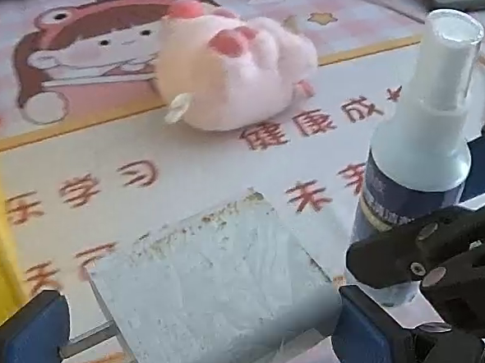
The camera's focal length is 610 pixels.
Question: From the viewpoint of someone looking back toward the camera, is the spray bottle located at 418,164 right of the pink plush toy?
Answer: no

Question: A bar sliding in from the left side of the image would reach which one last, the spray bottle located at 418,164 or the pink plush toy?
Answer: the spray bottle

